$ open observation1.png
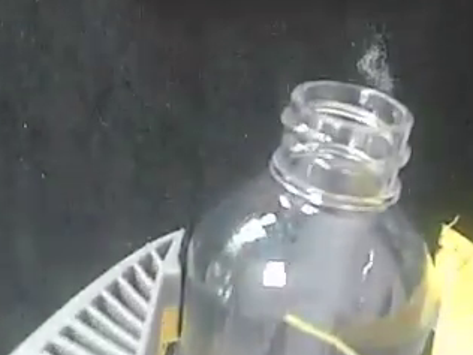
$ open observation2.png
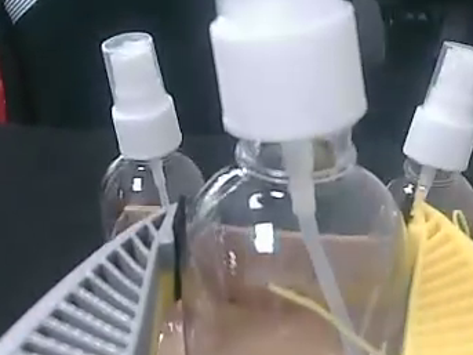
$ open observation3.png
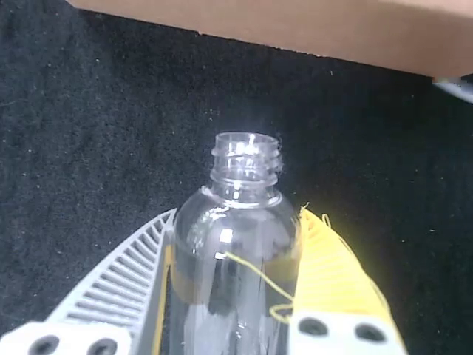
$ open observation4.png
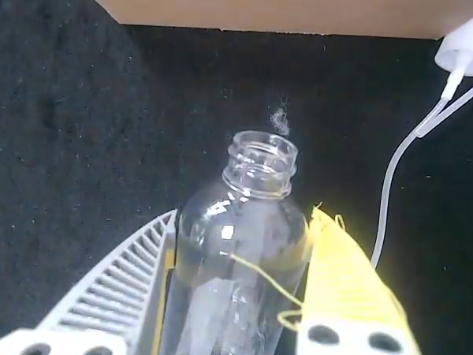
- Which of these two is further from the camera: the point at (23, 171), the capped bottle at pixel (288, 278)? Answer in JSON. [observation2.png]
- {"answer": "point at (23, 171)"}
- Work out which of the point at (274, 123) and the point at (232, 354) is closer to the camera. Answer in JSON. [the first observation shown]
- {"answer": "point at (232, 354)"}
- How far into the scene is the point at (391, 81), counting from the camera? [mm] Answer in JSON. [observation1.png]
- {"answer_mm": 192}
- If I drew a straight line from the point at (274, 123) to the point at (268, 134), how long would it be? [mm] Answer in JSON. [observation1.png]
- {"answer_mm": 4}
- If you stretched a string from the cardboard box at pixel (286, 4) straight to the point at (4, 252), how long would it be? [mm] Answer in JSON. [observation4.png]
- {"answer_mm": 194}
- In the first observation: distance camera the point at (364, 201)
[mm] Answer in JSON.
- {"answer_mm": 113}
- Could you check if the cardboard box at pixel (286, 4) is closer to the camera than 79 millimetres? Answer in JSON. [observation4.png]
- {"answer": false}
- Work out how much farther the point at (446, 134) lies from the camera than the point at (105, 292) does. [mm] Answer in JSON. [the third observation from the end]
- {"answer_mm": 120}
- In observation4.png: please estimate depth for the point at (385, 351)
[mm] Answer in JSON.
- {"answer_mm": 74}
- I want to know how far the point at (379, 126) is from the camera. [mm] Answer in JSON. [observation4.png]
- {"answer_mm": 184}
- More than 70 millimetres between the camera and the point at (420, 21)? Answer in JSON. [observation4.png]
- {"answer": true}
